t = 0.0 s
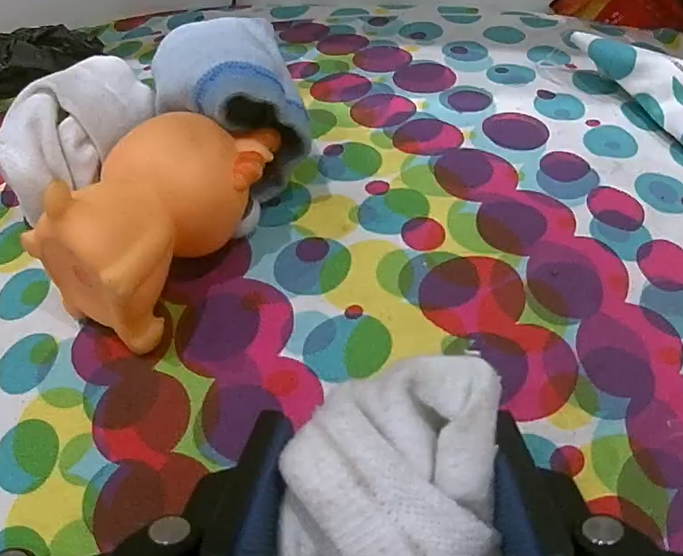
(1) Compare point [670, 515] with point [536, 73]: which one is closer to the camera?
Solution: Point [670, 515].
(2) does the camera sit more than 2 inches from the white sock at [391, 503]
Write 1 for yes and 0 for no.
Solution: 1
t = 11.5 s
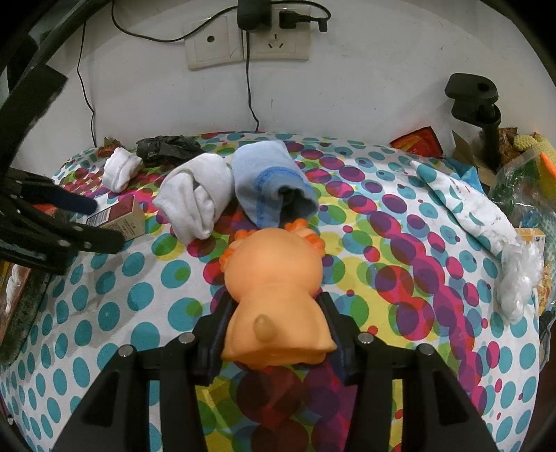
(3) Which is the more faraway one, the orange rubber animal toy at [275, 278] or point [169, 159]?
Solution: Point [169, 159].
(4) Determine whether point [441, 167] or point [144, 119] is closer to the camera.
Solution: Point [441, 167].
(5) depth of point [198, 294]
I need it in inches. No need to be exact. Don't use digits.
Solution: Five inches.
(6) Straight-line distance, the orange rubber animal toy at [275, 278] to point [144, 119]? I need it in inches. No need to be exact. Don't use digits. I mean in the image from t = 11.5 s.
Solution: Fifteen inches.
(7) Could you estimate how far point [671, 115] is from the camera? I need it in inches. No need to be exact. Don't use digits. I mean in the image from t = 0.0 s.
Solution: Eight inches.
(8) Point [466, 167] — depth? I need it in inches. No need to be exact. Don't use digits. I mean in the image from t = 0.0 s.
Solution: Eight inches.
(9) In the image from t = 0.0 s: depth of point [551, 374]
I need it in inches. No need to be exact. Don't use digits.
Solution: Six inches.
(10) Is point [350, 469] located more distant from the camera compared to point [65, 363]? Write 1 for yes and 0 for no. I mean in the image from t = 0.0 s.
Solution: 0
